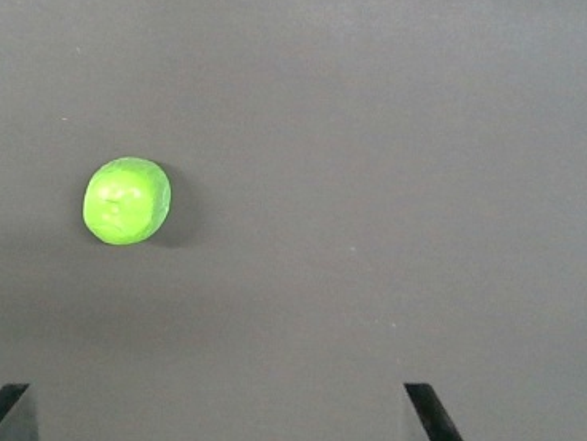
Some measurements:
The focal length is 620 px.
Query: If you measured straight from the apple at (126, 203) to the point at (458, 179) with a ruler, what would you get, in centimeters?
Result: Estimated: 30.0 cm.
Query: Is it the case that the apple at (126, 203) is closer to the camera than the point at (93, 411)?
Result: Yep
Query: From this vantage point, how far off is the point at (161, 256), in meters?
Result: Its depth is about 0.582 m.
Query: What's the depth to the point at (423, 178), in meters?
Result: Roughly 0.578 m from the viewpoint.
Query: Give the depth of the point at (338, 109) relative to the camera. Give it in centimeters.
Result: 55.8 cm or so.
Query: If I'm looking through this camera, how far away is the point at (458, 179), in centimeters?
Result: Depth: 58.0 cm.
